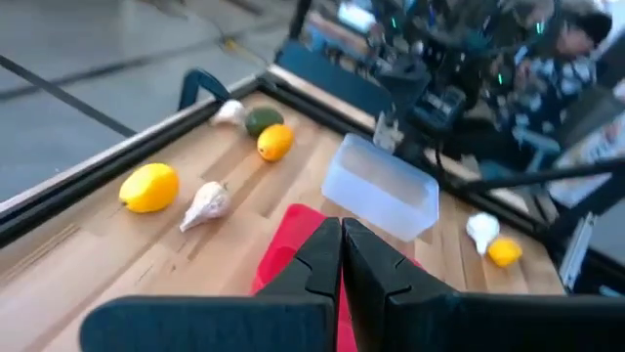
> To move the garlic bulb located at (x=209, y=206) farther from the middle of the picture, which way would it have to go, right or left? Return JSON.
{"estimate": "left"}
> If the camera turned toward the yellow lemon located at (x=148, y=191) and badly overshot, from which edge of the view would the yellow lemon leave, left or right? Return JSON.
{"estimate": "right"}
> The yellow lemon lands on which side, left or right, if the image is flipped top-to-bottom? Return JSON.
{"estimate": "left"}
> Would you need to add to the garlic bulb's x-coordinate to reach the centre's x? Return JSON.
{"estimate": "yes"}
